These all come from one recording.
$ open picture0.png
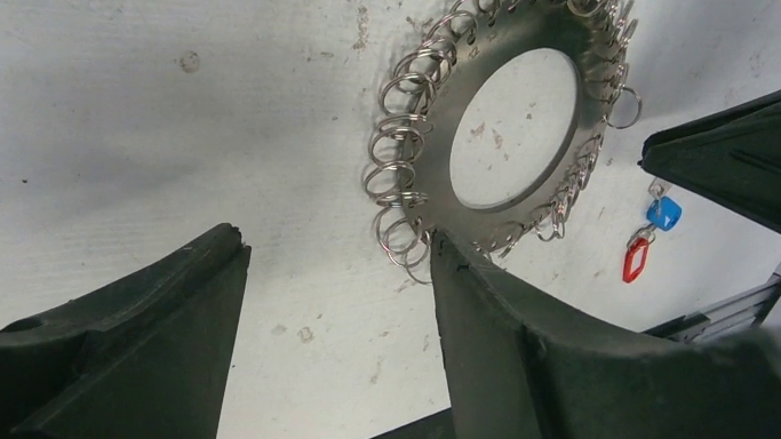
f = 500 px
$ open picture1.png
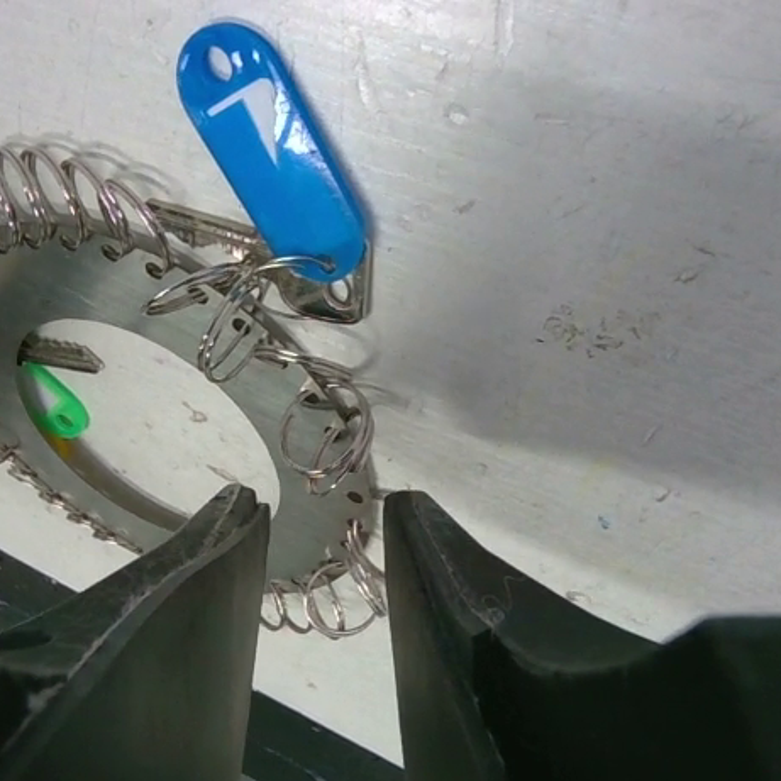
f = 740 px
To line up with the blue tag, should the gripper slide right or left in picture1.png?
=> left
